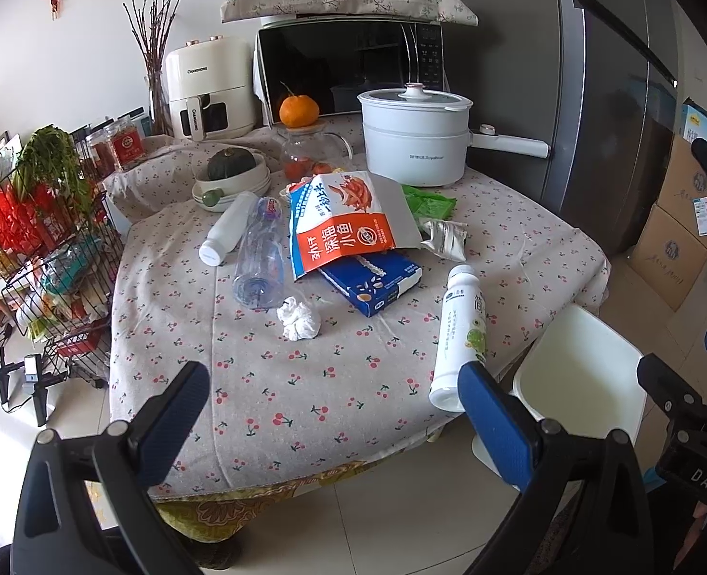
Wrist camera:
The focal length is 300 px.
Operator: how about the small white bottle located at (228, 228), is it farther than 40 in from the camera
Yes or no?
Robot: no
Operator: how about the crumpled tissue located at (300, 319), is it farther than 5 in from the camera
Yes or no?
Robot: yes
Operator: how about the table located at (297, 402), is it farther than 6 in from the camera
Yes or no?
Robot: yes
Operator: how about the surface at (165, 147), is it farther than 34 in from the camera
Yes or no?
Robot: no
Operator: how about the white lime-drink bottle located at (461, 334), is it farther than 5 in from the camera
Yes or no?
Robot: yes
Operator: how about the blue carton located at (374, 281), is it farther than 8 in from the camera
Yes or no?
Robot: yes
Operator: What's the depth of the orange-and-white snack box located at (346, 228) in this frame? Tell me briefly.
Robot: That's 13.8 in.
